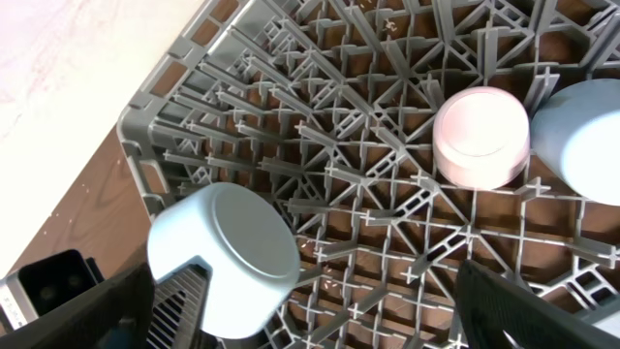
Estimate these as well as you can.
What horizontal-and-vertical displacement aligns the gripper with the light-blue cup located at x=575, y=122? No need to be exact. right: 16 centimetres, then up: 2 centimetres
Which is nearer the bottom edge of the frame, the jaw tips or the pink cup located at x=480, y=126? the jaw tips
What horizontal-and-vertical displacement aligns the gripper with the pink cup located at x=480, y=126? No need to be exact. right: 11 centimetres, then up: 1 centimetre
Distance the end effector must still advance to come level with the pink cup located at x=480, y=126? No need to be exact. 13 centimetres
